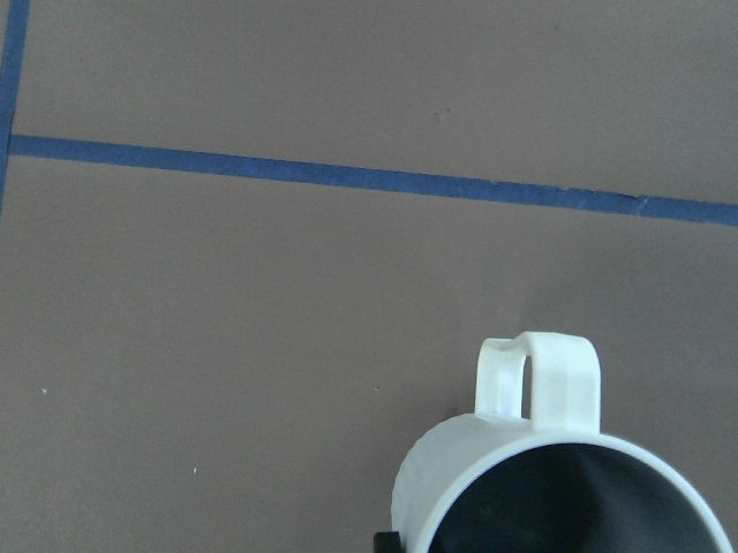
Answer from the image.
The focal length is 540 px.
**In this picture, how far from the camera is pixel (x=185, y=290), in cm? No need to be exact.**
Roughly 25 centimeters

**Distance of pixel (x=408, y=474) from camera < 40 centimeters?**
Yep

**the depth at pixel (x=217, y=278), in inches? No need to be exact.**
Roughly 10 inches

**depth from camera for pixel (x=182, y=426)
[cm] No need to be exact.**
Roughly 25 centimeters

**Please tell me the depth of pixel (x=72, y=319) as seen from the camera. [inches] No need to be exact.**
Roughly 10 inches

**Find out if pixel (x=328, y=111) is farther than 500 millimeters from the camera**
Nope

